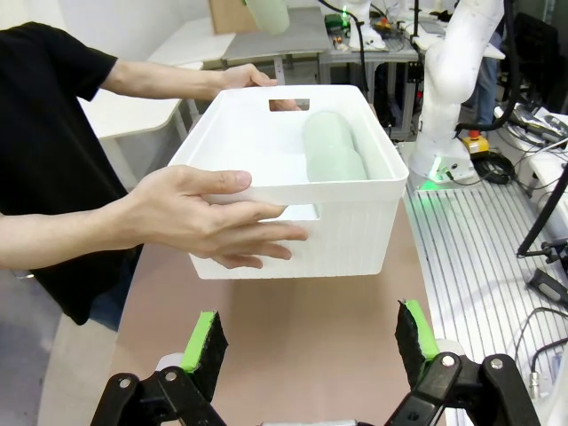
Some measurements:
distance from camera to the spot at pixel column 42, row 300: 1.720 m
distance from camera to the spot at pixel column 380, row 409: 0.431 m
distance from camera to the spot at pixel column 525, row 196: 0.848 m
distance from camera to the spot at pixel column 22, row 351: 1.465 m
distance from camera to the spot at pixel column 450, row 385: 0.078 m
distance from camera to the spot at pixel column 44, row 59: 0.416 m
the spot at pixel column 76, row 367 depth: 1.405 m
